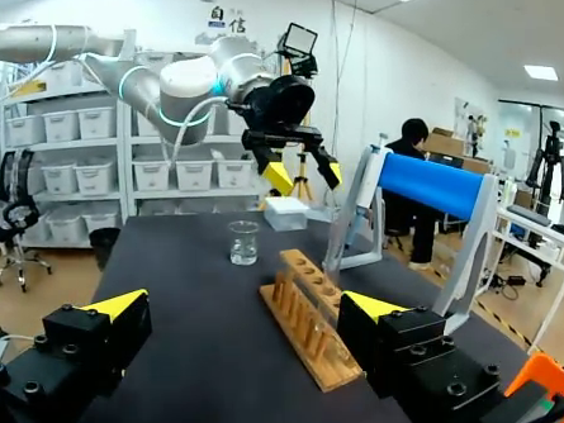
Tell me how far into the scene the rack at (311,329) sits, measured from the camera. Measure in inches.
Depth: 13.1 in.
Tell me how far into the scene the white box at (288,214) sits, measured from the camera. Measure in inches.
Depth: 30.3 in.
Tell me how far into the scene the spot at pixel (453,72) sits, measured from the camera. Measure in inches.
Depth: 128.7 in.
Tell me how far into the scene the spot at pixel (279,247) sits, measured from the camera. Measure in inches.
Depth: 26.6 in.
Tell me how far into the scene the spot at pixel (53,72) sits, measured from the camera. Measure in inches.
Depth: 49.3 in.
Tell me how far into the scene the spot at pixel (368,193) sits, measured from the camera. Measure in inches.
Depth: 19.1 in.
